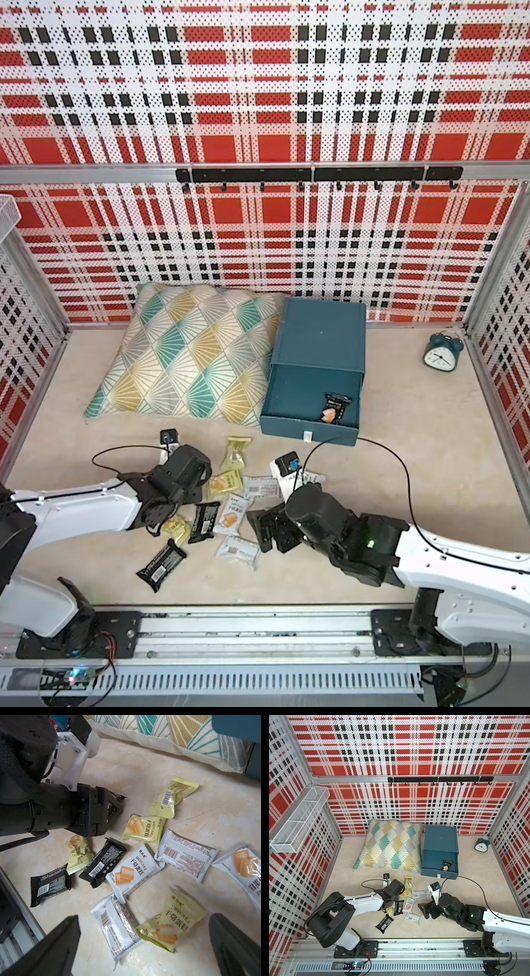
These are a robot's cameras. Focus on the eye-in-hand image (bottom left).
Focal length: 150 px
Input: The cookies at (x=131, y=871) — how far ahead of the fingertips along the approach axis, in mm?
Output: 124
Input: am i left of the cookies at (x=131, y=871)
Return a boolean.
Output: False
